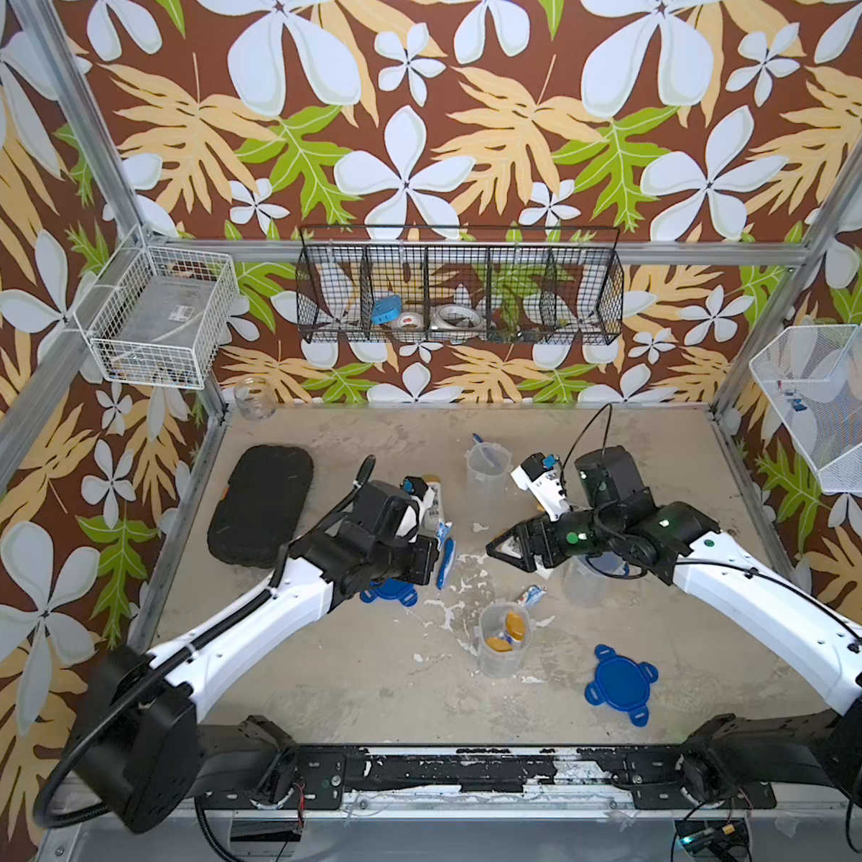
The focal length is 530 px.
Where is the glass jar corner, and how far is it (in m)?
(256, 397), 1.240 m
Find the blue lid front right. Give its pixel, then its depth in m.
(623, 683), 0.840 m
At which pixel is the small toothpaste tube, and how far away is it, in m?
(534, 594), 0.931 m
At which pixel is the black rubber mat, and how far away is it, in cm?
(257, 516), 96.4 cm
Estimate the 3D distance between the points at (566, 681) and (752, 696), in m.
0.293
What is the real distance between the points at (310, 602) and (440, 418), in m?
0.730
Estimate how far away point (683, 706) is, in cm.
82.7
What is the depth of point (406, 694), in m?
0.838
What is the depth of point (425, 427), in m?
1.201
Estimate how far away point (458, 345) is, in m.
1.141
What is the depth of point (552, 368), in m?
1.199
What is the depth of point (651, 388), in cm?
123.8
